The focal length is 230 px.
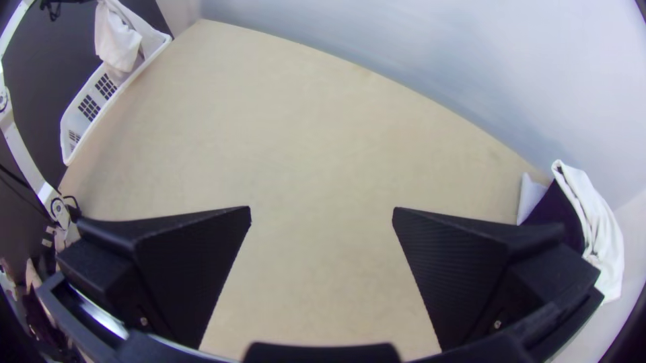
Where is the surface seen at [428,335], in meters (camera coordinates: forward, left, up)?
(0.222, -0.145, -0.252)

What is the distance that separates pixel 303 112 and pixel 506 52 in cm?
42.3

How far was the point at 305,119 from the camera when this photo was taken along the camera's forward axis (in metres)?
0.39

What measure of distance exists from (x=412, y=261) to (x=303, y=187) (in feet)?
0.84

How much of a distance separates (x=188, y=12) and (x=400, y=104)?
45.49 inches

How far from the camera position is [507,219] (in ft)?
0.94

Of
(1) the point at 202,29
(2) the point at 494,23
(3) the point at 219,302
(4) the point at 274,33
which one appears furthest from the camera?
(4) the point at 274,33

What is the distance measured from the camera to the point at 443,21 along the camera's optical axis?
1.193 ft

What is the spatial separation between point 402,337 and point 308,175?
0.905ft

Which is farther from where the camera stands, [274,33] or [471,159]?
[274,33]

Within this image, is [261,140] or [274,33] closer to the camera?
[261,140]

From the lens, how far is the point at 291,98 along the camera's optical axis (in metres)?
0.41

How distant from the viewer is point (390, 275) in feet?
0.88

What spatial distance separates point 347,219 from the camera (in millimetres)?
308

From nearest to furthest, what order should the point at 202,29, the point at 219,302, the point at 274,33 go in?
the point at 219,302, the point at 202,29, the point at 274,33

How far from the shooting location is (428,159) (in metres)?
0.34

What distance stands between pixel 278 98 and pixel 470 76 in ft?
1.36

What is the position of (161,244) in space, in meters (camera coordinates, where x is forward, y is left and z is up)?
(0.047, 0.043, -0.024)

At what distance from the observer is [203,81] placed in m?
0.45

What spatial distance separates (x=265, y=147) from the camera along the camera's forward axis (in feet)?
1.19

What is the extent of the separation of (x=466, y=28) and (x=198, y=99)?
22.24 inches

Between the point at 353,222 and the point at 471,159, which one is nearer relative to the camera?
the point at 353,222

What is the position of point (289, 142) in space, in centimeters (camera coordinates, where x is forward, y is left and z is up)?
(36.7, 5.5, 1.9)
